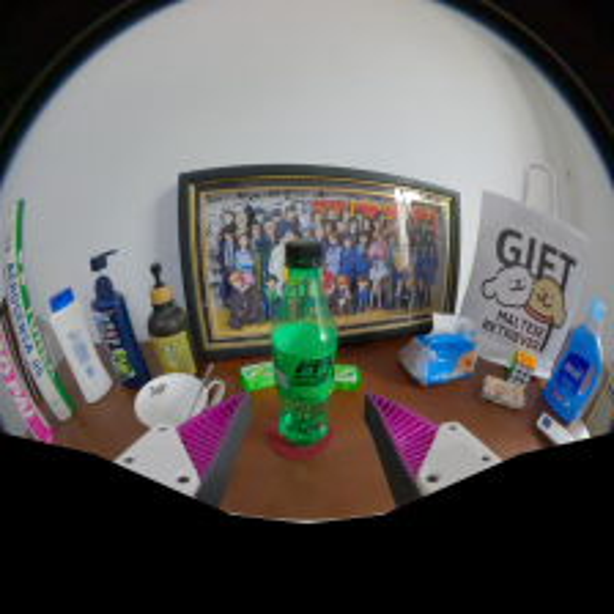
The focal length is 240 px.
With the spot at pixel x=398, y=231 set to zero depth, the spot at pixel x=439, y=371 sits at -0.10 meters.
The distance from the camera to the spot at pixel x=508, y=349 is 0.38 meters.
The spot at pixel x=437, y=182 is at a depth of 0.50 meters.
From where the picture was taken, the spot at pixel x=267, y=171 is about 0.36 meters away.
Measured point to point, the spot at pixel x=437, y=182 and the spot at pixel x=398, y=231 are 0.23 meters apart.
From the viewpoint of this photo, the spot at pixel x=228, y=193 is 0.38 meters away.
